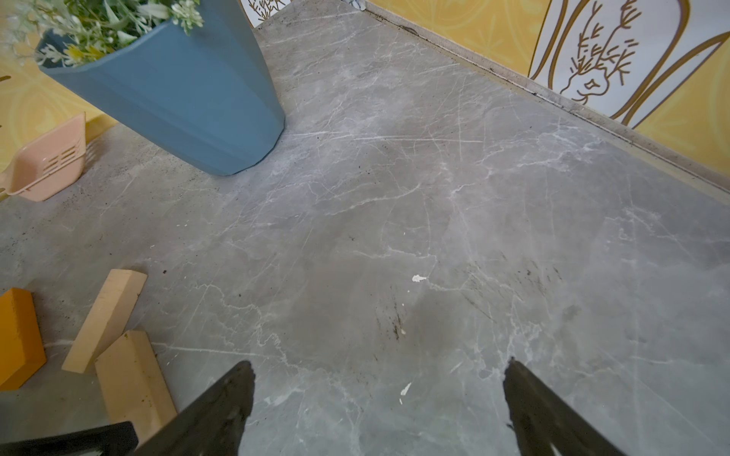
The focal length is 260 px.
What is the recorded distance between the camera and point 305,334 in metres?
0.188

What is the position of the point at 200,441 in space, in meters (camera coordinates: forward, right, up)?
(0.070, -0.047, -0.054)

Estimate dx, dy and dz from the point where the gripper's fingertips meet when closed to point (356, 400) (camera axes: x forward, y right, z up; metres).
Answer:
(0.070, -0.011, -0.052)

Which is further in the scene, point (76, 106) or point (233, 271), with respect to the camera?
point (76, 106)

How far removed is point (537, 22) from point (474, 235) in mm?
240

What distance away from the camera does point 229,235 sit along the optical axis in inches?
9.35

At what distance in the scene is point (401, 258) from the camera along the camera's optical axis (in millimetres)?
198

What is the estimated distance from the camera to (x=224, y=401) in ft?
0.259

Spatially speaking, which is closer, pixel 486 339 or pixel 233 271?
pixel 486 339

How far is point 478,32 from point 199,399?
16.39 inches

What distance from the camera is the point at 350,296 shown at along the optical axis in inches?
7.64

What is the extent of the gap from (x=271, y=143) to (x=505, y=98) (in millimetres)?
232

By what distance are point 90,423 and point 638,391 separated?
36.8cm

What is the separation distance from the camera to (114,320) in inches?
8.29

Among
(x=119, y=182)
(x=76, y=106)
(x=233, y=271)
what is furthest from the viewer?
(x=76, y=106)

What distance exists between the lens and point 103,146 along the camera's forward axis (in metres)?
0.334

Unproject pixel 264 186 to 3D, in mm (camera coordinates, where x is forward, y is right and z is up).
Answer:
(254, -106, 40)

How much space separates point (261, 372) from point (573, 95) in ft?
1.300

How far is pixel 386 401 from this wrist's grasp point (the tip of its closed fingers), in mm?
84

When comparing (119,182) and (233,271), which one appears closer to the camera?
(233,271)

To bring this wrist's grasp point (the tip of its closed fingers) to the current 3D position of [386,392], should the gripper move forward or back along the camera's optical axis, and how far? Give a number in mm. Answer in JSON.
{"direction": "forward", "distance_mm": 69}

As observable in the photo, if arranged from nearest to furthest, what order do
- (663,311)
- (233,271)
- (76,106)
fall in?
(663,311), (233,271), (76,106)

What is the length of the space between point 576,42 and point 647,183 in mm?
158

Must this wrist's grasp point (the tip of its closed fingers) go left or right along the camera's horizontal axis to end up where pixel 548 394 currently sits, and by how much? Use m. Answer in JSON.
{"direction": "right", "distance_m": 0.052}

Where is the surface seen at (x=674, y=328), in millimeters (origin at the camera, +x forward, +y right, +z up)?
(150, 178, -55)

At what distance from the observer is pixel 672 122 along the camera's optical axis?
9.23 inches

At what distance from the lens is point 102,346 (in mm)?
204
